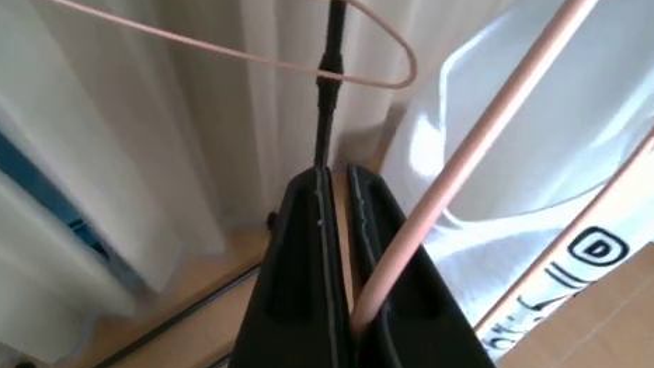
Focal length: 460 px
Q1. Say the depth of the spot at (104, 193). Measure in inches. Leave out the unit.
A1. 31.9

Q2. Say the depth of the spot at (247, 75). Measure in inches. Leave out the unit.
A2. 31.8

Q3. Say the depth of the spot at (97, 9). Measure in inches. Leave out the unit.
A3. 22.7

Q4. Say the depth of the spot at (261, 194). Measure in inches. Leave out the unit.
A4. 46.1

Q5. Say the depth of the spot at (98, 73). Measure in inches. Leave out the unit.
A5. 25.7

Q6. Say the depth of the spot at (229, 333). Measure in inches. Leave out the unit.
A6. 47.6

